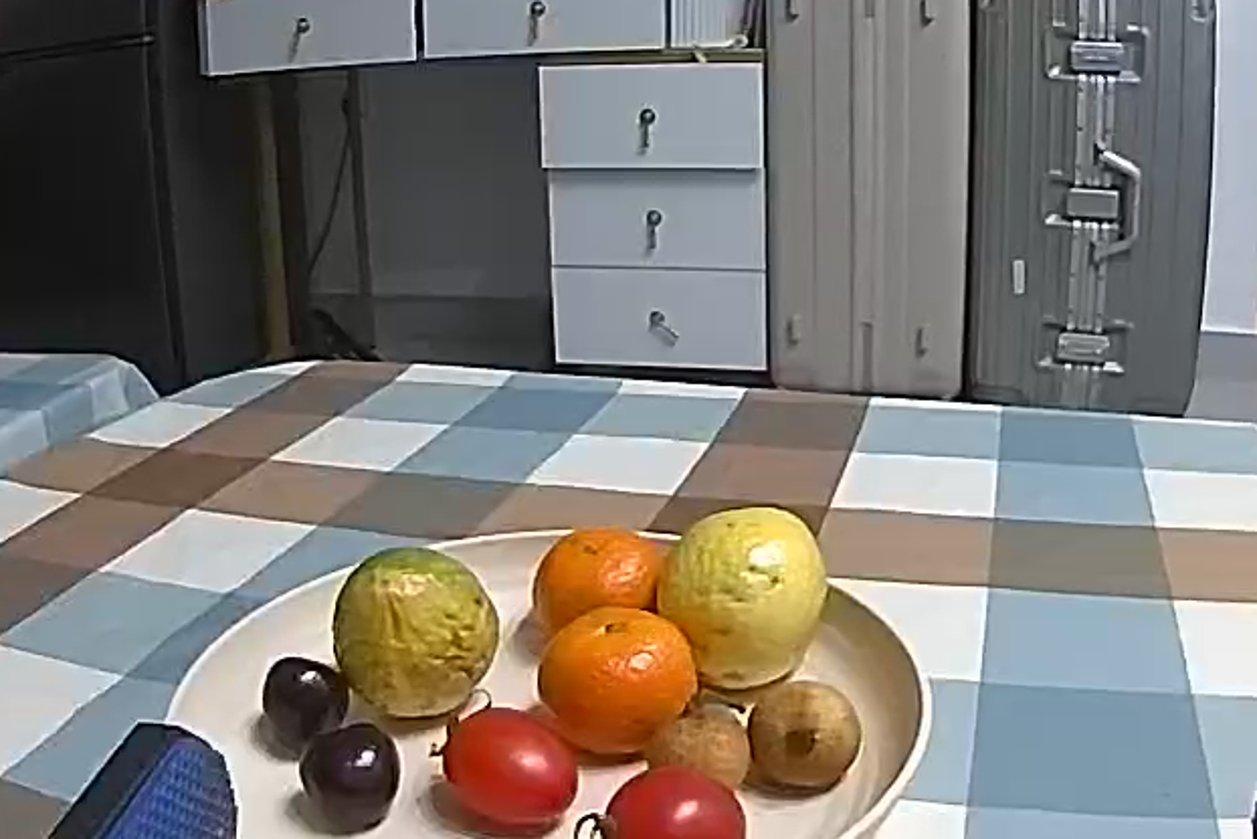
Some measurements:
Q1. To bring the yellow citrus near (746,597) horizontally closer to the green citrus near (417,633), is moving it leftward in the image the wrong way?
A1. No.

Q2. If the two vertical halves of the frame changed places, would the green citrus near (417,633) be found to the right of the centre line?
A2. Yes.

